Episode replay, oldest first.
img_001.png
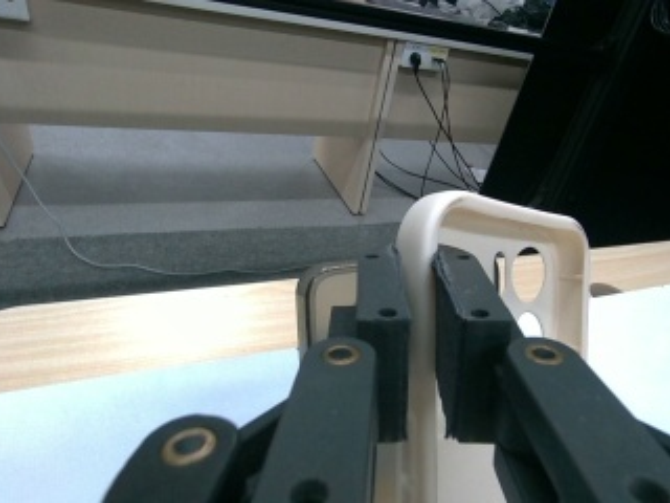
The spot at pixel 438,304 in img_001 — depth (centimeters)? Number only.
9
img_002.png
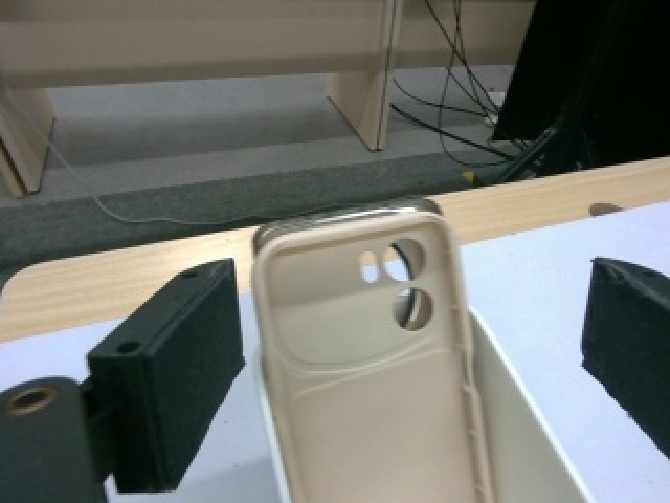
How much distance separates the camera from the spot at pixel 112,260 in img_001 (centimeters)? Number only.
140
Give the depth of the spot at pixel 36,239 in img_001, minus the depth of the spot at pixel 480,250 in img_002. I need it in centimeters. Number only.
108
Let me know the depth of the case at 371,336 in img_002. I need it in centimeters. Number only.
18
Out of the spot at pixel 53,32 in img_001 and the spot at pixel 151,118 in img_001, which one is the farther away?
spot at pixel 151,118 in img_001
